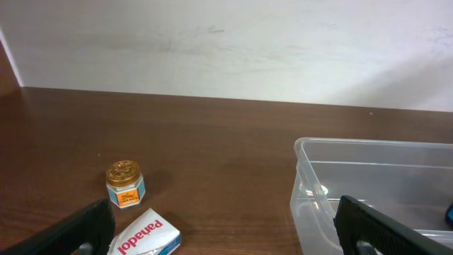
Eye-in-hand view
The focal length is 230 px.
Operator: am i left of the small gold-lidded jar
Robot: no
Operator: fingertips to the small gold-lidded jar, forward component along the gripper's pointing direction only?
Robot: 14.8 cm
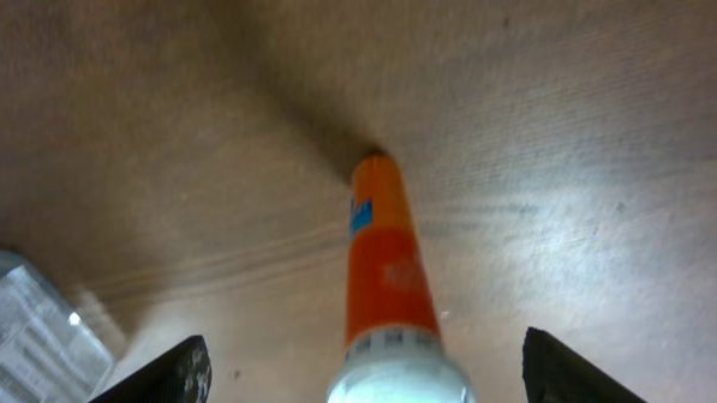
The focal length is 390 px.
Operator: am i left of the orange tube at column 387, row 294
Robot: yes
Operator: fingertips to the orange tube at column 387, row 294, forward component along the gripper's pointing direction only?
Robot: 1.8 cm
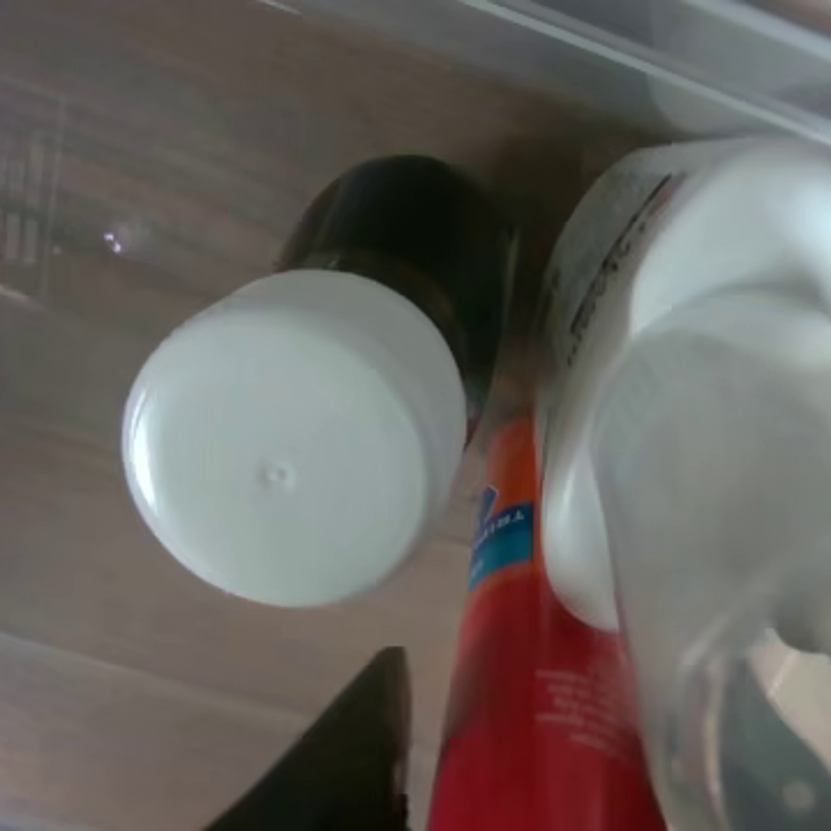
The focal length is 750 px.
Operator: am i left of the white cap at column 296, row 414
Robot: no
